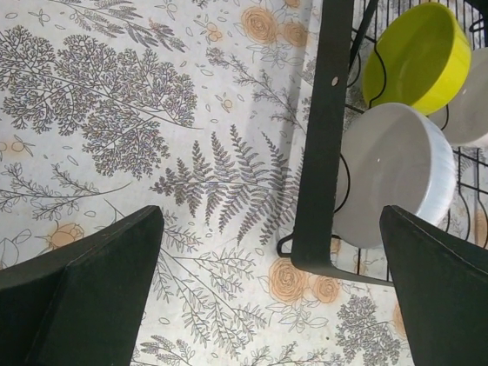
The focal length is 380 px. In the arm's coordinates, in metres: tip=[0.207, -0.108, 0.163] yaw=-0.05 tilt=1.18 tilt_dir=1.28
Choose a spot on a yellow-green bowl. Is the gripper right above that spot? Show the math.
Yellow-green bowl: pixel (424, 51)
Spot straight below the gripper: (171, 230)
Error right in the picture ≈ 0.217 m
Error up in the picture ≈ 0.178 m
Picture right, in the arm's axes = (cos(yaw), sin(yaw)) = (cos(-0.05), sin(-0.05)) = (0.999, -0.050)
Picture up, in the arm's axes = (-sin(yaw), cos(yaw)) = (0.050, 0.999)
Move = error right * picture right + error up * picture up = 0.217 * (0.999, -0.050) + 0.178 * (0.050, 0.999) = (0.226, 0.167) m
New position = tip + move = (0.207, -0.108) + (0.226, 0.167) = (0.433, 0.059) m
Length of the move = sqrt(0.226^2 + 0.167^2) = 0.281 m
Lined up (within 0.02 m)? 0.281 >= 0.02, so no
